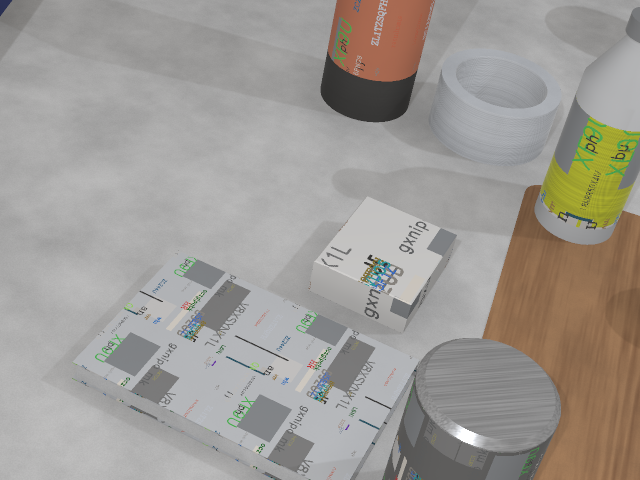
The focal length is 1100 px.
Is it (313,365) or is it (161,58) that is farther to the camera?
(161,58)

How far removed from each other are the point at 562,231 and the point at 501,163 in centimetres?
9.1

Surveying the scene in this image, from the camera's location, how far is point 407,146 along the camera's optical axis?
88.8 cm

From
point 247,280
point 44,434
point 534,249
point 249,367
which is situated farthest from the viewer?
point 534,249

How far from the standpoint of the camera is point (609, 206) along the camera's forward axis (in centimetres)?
80.4

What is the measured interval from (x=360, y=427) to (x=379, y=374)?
0.148 feet

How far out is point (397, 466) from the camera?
57.4cm

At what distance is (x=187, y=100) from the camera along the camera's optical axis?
0.887 metres

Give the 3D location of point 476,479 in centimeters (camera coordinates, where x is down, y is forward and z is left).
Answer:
(11.6, 53.7, -7.6)

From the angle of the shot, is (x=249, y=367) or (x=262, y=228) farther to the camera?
(x=262, y=228)

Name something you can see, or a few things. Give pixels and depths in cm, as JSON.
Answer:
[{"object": "box", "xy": [382, 263], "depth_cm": 73.2}]

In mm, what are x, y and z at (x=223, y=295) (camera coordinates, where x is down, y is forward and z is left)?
(35, 704, 62)

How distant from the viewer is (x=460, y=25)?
3.454ft

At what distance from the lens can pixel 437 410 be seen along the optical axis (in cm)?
53.1

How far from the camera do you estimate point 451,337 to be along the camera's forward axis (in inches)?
28.73

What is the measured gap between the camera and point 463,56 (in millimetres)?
914

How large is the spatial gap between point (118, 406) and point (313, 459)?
119 mm

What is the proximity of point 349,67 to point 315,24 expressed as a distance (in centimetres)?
14.8
